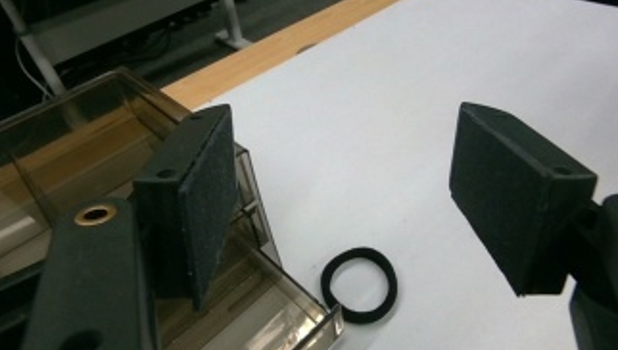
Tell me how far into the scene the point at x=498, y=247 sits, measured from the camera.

8.9 centimeters

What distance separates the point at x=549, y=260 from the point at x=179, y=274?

7.0 centimeters

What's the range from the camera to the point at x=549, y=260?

7.8 centimeters

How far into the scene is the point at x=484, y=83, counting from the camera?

37.0 centimeters

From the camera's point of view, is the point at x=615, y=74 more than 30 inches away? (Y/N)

N

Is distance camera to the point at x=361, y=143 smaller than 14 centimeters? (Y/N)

N

